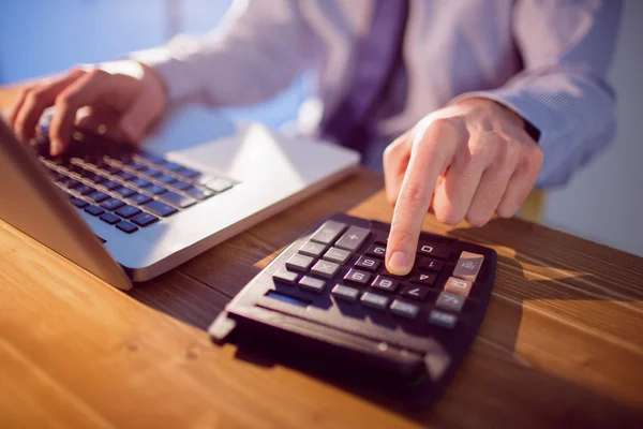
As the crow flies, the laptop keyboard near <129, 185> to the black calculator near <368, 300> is 202 mm.
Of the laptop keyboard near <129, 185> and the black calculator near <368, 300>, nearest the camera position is the black calculator.
